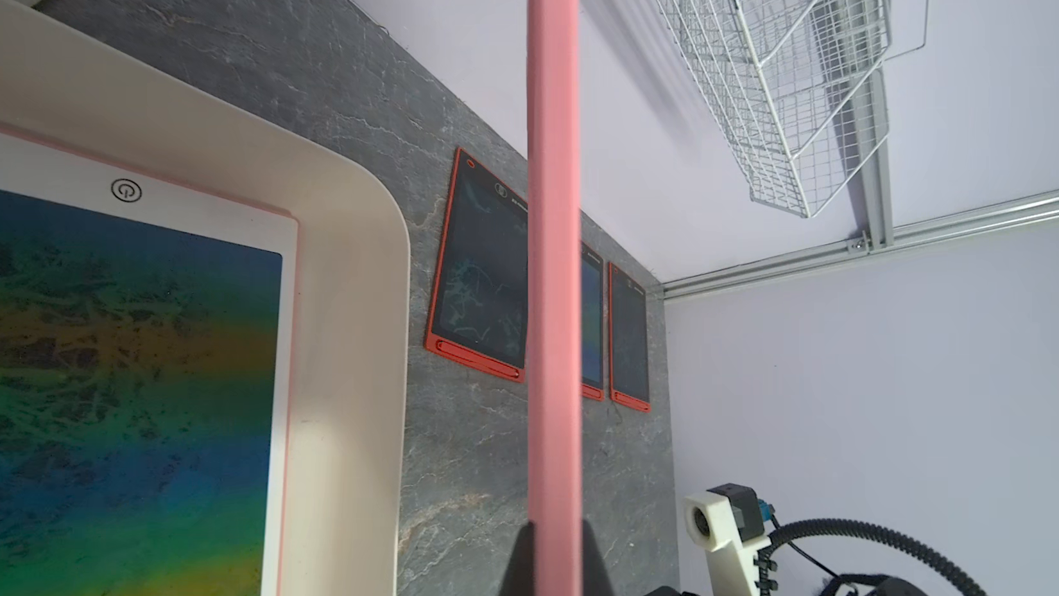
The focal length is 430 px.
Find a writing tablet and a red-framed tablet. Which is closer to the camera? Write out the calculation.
Writing tablet: at (599, 362), depth ≈ 65.5 cm
Red-framed tablet: at (479, 295), depth ≈ 47.5 cm
Depths: 47.5 < 65.5
Closer to the camera: red-framed tablet
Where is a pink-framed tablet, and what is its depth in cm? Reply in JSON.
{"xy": [107, 284], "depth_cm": 23.0}
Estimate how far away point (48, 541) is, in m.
0.200
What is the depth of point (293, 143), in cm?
26.2
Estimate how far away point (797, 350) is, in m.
0.823
